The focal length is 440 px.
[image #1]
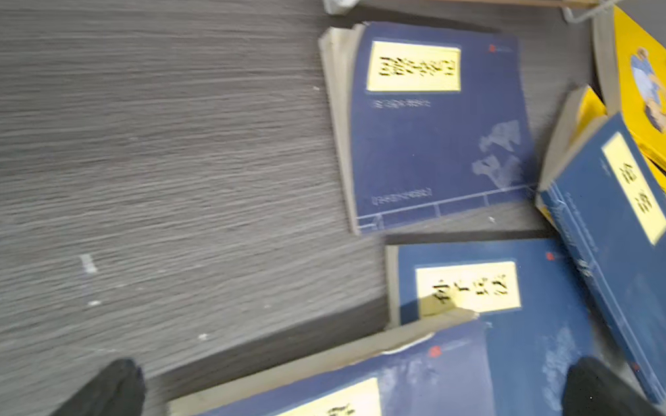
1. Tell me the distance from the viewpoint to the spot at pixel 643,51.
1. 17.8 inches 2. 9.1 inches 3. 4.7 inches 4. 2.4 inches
1. 17.8 inches
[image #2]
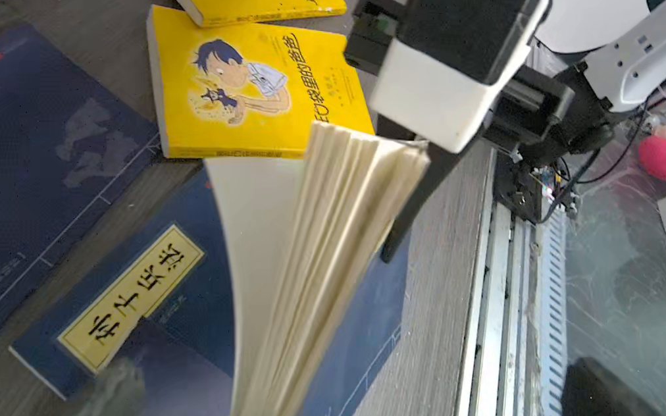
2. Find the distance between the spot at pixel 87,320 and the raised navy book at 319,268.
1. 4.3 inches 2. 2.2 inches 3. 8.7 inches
3. 8.7 inches
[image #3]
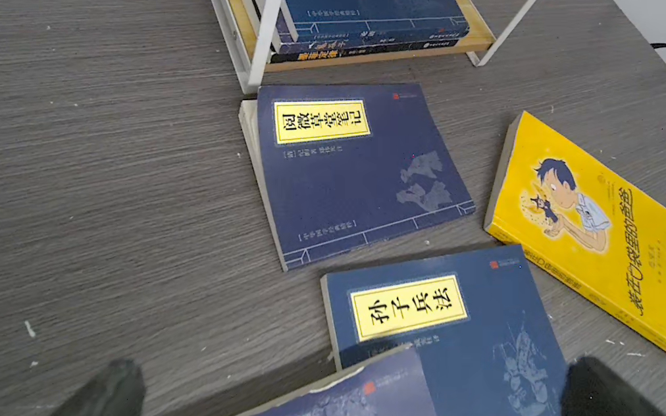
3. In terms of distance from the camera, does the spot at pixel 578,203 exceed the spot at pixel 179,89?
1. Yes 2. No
1. Yes
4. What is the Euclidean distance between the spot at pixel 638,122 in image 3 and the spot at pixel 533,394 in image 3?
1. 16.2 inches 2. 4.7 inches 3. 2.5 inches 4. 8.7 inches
1. 16.2 inches
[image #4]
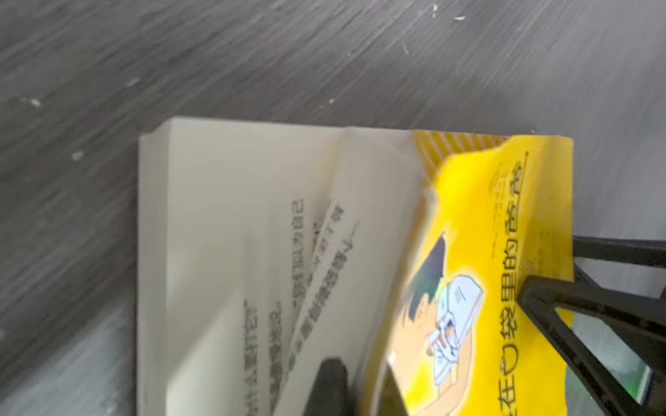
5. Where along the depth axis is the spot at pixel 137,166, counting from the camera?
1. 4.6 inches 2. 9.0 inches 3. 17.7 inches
1. 4.6 inches
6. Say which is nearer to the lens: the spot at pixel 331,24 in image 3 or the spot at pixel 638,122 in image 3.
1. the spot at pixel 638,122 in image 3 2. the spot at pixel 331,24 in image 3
2. the spot at pixel 331,24 in image 3
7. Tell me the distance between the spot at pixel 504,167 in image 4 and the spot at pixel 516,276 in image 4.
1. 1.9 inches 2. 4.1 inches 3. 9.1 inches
1. 1.9 inches
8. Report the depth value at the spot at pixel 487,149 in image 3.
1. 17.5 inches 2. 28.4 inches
1. 17.5 inches
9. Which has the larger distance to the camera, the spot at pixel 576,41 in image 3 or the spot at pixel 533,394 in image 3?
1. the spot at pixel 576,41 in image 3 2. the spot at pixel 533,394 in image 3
1. the spot at pixel 576,41 in image 3
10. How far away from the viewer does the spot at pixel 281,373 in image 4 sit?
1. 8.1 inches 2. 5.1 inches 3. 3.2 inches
2. 5.1 inches
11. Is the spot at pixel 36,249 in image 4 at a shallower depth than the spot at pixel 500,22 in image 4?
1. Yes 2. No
1. Yes
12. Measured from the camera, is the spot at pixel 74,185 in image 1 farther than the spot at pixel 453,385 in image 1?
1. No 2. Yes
1. No
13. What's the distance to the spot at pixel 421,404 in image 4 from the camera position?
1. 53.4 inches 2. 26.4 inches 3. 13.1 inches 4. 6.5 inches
4. 6.5 inches
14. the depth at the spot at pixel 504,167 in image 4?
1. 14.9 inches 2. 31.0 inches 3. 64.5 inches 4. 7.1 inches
4. 7.1 inches
